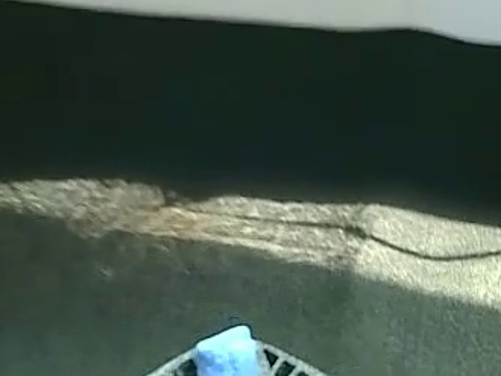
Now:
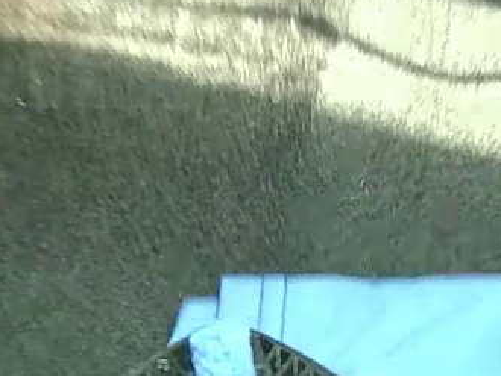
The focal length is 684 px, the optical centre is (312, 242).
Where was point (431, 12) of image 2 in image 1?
[420, 224]
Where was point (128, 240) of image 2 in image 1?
hidden
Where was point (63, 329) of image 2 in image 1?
out of view
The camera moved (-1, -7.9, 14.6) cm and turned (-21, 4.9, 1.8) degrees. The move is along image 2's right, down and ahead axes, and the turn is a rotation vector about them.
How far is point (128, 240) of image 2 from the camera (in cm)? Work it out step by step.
Same point in image 1: hidden, so can't triangulate
Depth by eye: about 22.5 cm
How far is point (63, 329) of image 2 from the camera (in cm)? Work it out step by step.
Same point in image 1: out of view, so can't triangulate
Depth by eye: about 22.2 cm
